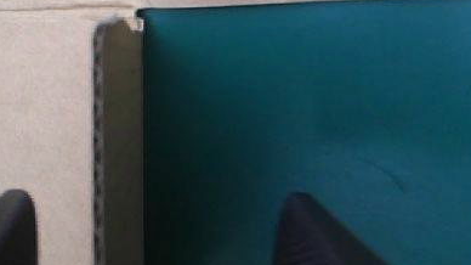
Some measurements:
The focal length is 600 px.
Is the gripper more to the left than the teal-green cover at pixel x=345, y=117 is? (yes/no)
Yes
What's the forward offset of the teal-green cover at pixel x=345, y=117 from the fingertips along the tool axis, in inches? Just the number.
1.3
